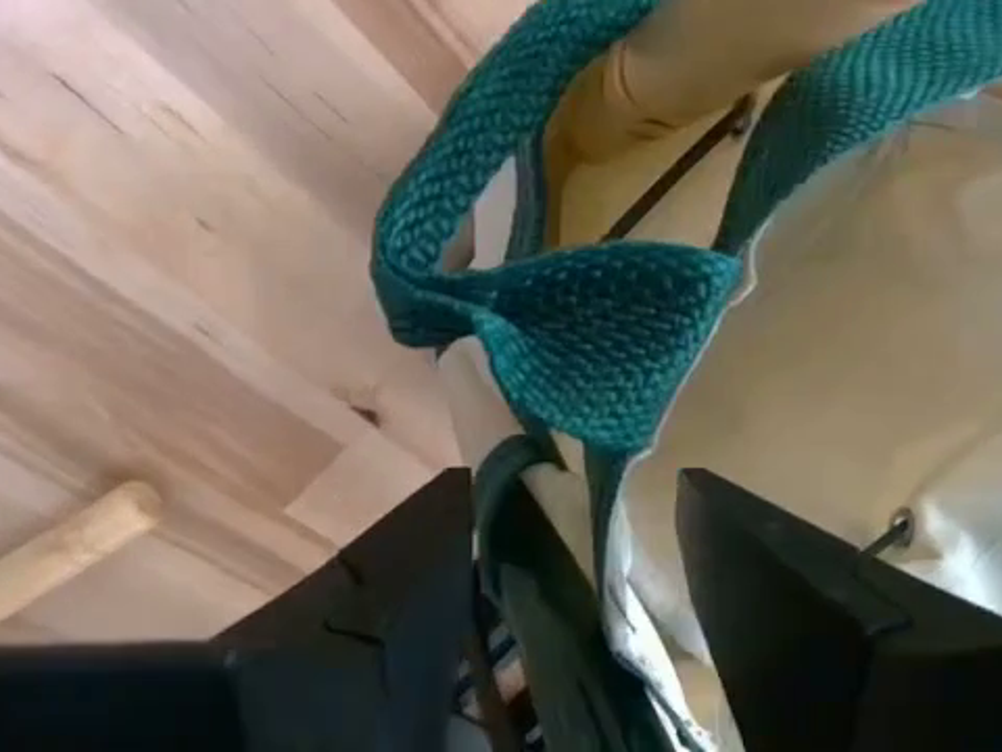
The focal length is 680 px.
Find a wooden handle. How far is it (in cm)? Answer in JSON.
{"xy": [117, 519], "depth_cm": 22.1}
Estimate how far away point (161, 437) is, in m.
0.216
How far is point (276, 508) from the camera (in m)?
0.238
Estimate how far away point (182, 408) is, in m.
0.214
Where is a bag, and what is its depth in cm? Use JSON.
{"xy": [618, 385], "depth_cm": 8.1}
